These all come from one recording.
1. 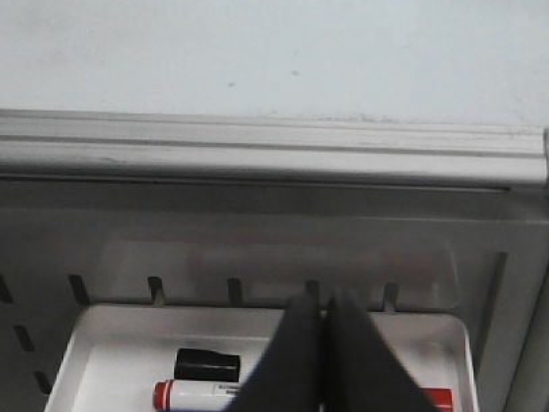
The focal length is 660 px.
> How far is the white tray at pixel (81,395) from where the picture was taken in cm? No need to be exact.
36
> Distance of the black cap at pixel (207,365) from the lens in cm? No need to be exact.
35
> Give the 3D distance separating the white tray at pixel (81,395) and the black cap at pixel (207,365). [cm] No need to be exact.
7
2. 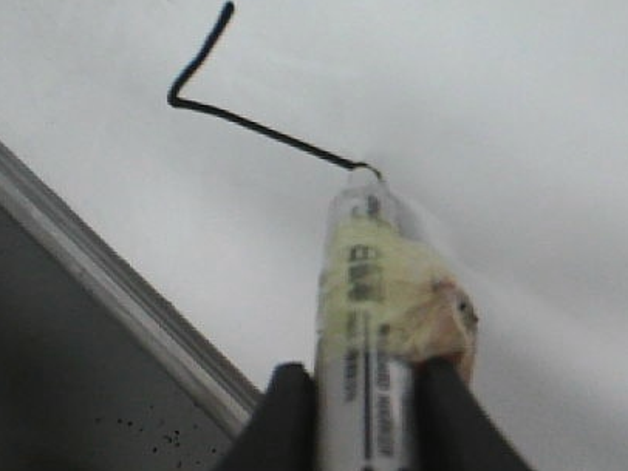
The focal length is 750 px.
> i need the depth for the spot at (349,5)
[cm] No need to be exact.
18
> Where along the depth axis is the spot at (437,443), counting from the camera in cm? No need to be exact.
9
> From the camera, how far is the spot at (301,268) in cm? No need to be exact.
21
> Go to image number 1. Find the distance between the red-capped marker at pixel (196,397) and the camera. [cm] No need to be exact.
34
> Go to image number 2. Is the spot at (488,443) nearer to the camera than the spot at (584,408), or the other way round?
spot at (488,443)
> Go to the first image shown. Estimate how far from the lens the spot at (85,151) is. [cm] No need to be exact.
23
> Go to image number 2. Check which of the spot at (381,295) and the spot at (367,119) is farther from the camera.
spot at (367,119)
